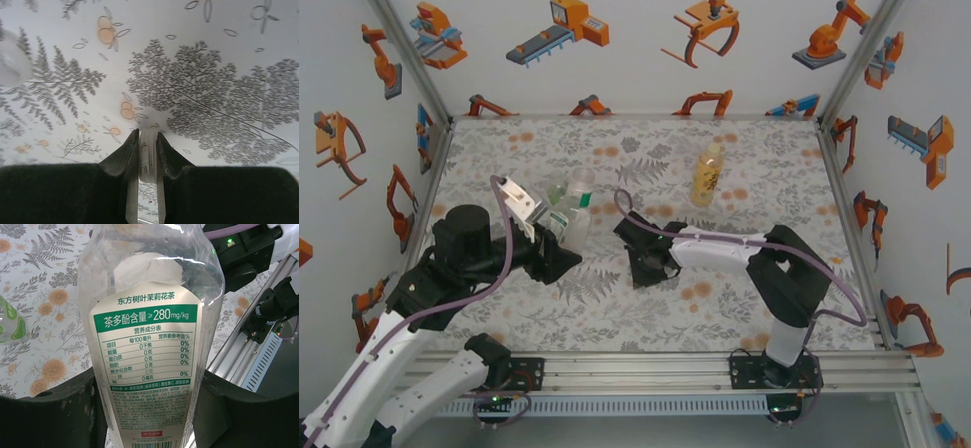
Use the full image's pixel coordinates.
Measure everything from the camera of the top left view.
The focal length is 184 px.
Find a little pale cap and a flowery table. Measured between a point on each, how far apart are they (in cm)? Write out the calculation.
Little pale cap: at (147, 161), depth ≈ 13.0 cm
Flowery table: at (210, 93), depth ≈ 12.3 cm
Offset across the image ≈ 6.4 cm
Depth offset = 13.0 − 12.3 = 0.7 cm
Straight-line distance = √(offset across the image² + depth offset²) = √(6.4² + 0.7²) = 6.4 cm
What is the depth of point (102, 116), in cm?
15.6
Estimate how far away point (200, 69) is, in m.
0.116
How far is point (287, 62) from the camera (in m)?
0.103
